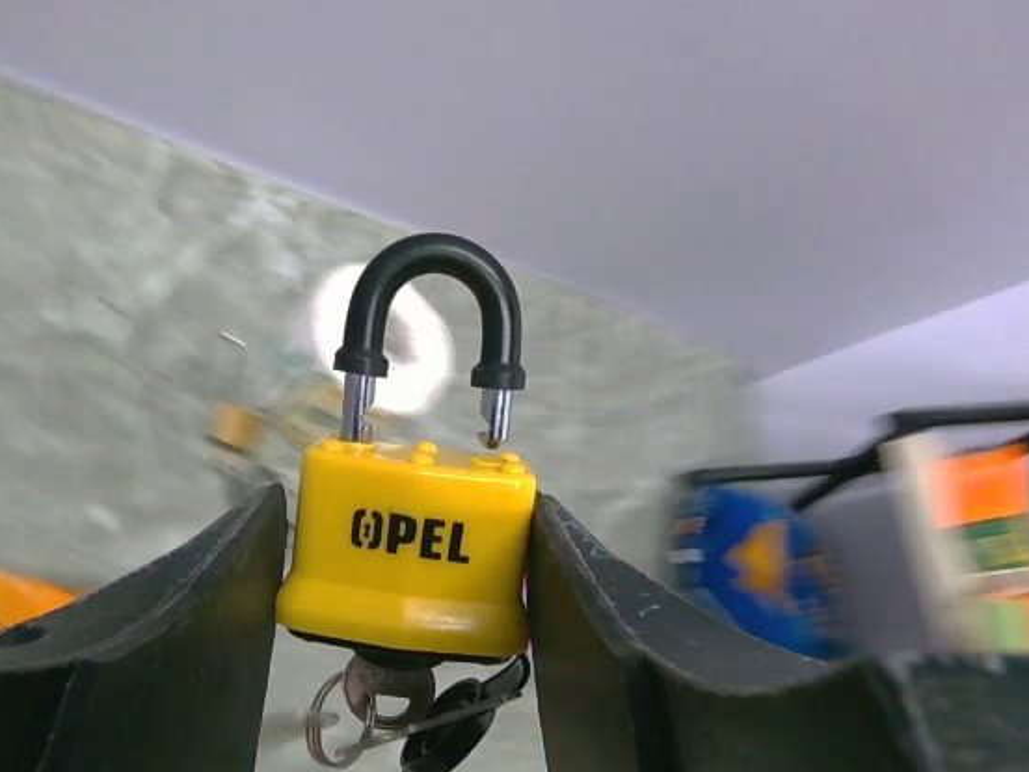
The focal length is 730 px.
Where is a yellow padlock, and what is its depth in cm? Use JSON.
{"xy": [406, 577], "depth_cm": 12.7}
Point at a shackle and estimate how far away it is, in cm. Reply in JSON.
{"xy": [434, 252], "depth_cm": 13.6}
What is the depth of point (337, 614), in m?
0.125
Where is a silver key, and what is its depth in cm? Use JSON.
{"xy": [369, 683], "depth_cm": 13.7}
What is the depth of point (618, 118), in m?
0.530
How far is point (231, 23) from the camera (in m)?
0.431
